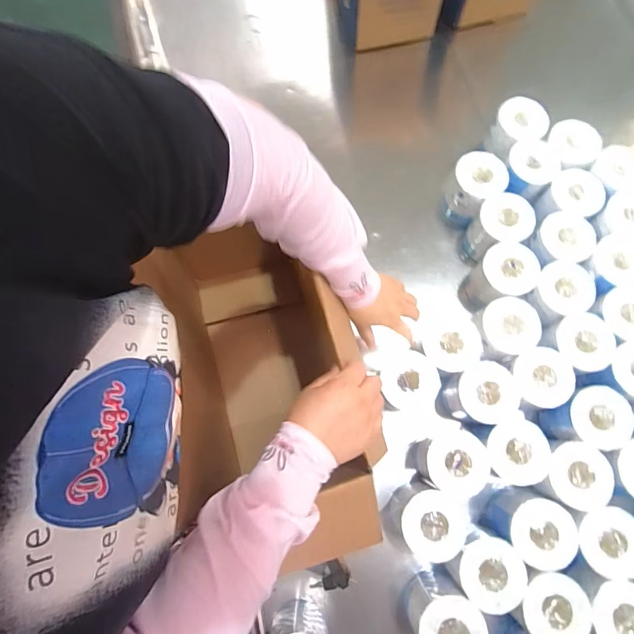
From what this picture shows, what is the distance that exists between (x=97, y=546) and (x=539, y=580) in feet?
2.080

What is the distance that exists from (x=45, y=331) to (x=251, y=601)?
11.11 inches

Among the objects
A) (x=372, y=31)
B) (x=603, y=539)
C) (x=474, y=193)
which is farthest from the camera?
(x=372, y=31)

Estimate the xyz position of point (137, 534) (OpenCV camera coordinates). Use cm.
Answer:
(-11.3, 13.8, 24.3)

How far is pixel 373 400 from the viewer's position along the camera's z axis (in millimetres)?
392

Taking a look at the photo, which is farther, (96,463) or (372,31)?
(372,31)

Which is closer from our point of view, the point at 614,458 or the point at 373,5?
the point at 614,458

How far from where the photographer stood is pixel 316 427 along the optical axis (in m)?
0.367

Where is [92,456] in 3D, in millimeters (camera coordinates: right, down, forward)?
(-124, 78, 216)

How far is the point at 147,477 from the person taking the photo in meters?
0.248

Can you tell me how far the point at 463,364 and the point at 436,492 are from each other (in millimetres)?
214

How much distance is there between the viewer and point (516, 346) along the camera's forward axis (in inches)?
25.61

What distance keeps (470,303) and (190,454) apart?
0.599 meters

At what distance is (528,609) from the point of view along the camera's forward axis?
21.46 inches

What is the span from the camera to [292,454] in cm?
35.3

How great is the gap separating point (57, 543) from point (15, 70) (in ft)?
0.713

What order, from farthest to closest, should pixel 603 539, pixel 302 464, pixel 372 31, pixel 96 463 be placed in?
pixel 372 31 → pixel 603 539 → pixel 302 464 → pixel 96 463

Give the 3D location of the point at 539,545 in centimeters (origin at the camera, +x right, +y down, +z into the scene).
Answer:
(34.3, 35.3, 56.6)

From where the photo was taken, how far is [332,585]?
2.158ft

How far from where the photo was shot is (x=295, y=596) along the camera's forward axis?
675mm

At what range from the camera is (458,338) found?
2.138ft

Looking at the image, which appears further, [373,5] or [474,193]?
[373,5]

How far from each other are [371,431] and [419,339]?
0.312 meters
